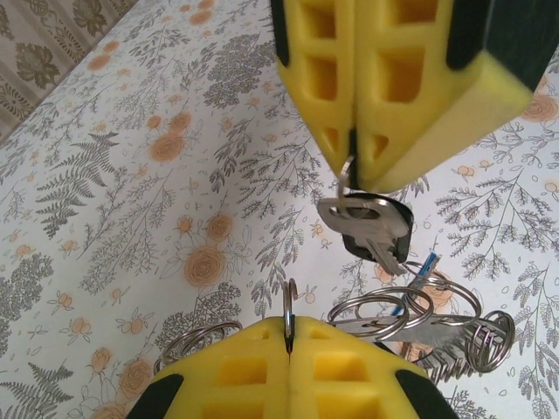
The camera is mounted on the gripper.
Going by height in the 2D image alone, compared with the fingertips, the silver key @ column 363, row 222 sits higher.
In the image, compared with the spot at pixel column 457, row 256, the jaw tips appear lower.
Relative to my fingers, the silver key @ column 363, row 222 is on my right.
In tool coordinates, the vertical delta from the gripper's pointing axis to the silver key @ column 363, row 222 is 1 inch up.
